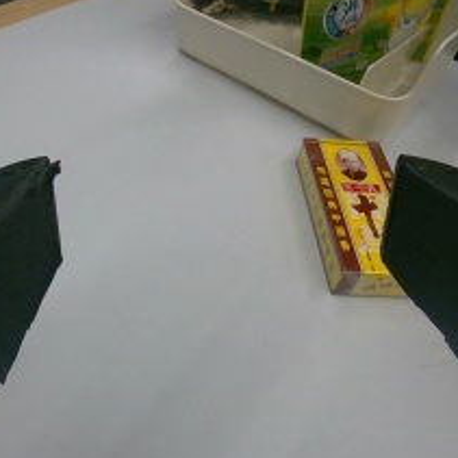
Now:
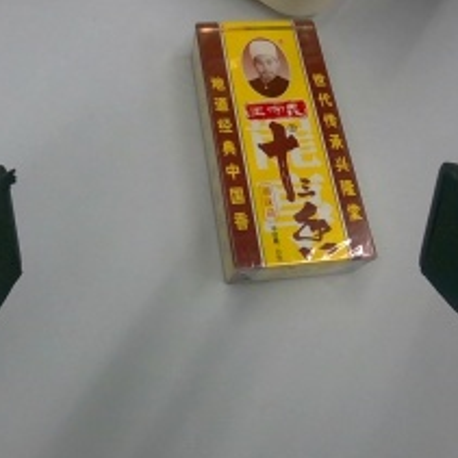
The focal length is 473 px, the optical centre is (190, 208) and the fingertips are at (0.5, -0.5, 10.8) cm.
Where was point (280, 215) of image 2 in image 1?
[370, 245]
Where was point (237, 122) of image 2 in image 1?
[336, 192]
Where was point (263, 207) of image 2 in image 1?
[359, 239]
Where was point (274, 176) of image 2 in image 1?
[363, 223]
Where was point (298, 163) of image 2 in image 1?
[379, 218]
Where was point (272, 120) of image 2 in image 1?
[359, 193]
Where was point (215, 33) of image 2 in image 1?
[316, 144]
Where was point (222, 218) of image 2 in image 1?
[329, 247]
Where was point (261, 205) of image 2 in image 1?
[357, 238]
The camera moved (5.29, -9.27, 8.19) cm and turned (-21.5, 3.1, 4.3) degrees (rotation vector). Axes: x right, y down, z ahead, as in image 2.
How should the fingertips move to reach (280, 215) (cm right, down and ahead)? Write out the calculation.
In image 1: (370, 245)
Lens distortion: small
Without the rotation = (370, 245) rotated by (21.5, -3.1, -4.3) degrees = (344, 51)
Parallax in y = 51 - 215 = -164 px
Pixels from centre = 51 - 208 = -157 px
Depth = (focal length * move down - pixels from centre * move ahead) / parallax = (473 * (-9.27) - (-157) * 8.19) / (-164) = (-4384.71 - (-1285.83)) / (-164) = -3098.88 / (-164) = 18.9 cm
Right of the camera = (x - centre x) * depth / focal length = (280 - 190) * 18.9 / 473 = 3.6 cm
Down from the camera = (y - centre y) * depth / focal length = (215 - 208) * 18.9 / 473 = 0.3 cm
From the fingertips = (right, down, depth) - fingertips = (3.6, 0.3, 18.9) - (0.5, -0.5, 10.8) = (3.1, 0.8, 8.1) cm
Would the fingertips close on that exact spot? no
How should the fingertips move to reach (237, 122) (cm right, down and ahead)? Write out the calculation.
In image 1: (336, 192)
Lens distortion: small
Without the rotation = (336, 192) rotated by (21.5, -3.1, -4.3) degrees = (312, -6)
Parallax in y = -6 - 122 = -128 px
Pixels from centre = -6 - 208 = -214 px
Depth = (focal length * move down - pixels from centre * move ahead) / parallax = (473 * (-9.27) - (-214) * 8.19) / (-128) = (-4384.71 - (-1752.66)) / (-128) = -2632.05 / (-128) = 20.6 cm
Right of the camera = (x - centre x) * depth / focal length = (237 - 190) * 20.6 / 473 = 2.0 cm
Down from the camera = (y - centre y) * depth / focal length = (122 - 208) * 20.6 / 473 = -3.7 cm
From the fingertips = (right, down, depth) - fingertips = (2.0, -3.7, 20.6) - (0.5, -0.5, 10.8) = (1.5, -3.2, 9.8) cm
Would the fingertips close on that exact spot? no
